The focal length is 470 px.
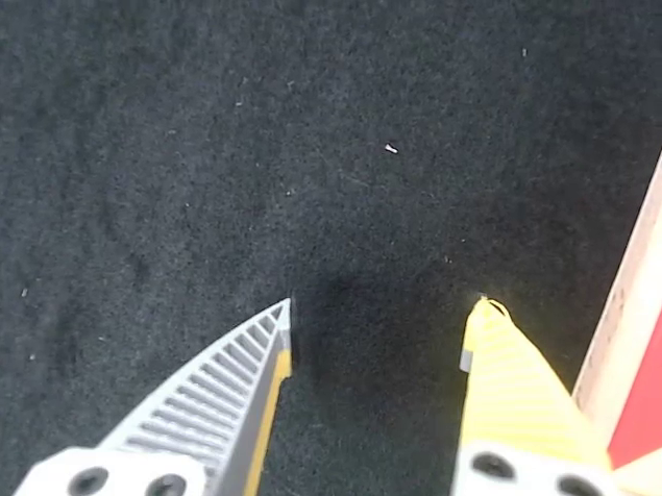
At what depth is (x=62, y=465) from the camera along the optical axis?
0.070 metres

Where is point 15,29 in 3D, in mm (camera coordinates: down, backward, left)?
(-62, -131, 89)

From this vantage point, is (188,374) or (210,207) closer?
(188,374)

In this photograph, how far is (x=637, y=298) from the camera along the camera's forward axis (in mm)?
134

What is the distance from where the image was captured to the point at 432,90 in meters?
0.135

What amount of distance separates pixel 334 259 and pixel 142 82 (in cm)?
7.4

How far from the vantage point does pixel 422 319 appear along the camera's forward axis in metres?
0.137

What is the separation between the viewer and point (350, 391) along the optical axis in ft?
0.453

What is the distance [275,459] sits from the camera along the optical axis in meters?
0.139

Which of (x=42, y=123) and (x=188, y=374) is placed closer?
(x=188, y=374)

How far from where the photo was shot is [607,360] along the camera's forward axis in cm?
13.5

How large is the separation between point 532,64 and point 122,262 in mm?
129

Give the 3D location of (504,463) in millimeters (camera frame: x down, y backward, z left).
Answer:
(34, -76, -27)

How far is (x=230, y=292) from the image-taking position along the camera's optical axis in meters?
0.136

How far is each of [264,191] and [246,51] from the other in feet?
0.129

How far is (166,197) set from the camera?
5.29 inches

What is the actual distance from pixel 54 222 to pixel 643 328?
0.168m

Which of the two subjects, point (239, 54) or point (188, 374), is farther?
point (239, 54)

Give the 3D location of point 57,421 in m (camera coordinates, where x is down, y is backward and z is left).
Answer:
(0.051, -0.137, 0.080)

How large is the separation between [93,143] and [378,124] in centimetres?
8.1
